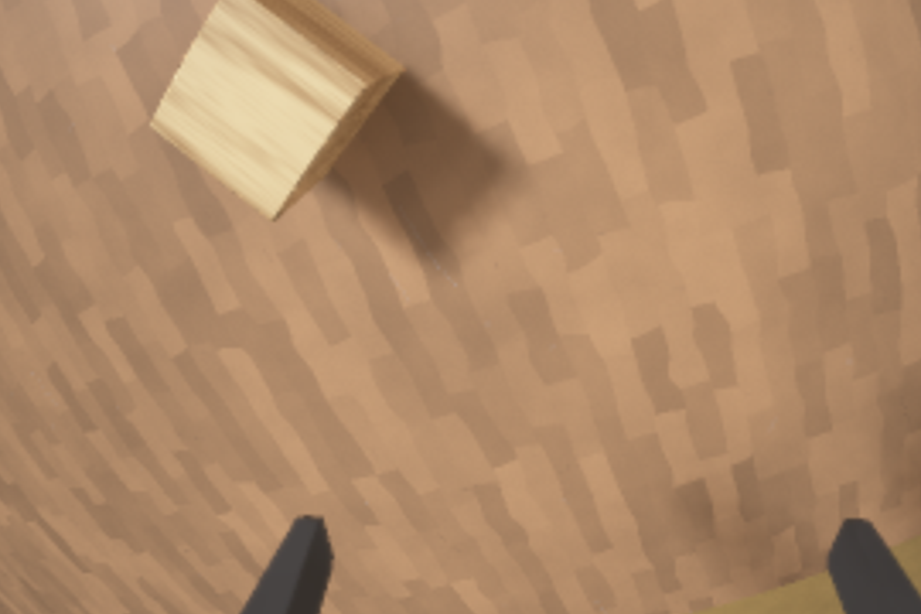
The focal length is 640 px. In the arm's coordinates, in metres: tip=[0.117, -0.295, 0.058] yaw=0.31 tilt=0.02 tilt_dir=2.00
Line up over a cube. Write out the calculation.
Cube: pixel (271, 93)
Going straight down, the gripper lands at: (567, 271)
Error right in the image ≈ -0.067 m
Error up in the image ≈ 0.056 m
Image right, in the arm's axes = (cos(yaw), sin(yaw)) = (cos(0.31), sin(0.31)) = (0.952, 0.305)
Image up, in the arm's axes = (-sin(yaw), cos(yaw)) = (-0.305, 0.952)
Move = error right × image right + error up × image up = -0.067 × (0.952, 0.305) + 0.056 × (-0.305, 0.952) = (-0.081, 0.033) m
New position = tip + move = (0.117, -0.295) + (-0.081, 0.033) = (0.036, -0.262) m
Length of the move = √((-0.081)² + 0.033²) = 0.087 m
Lined up to begin with (within 0.02 m)? 0.087 ≥ 0.02, so no
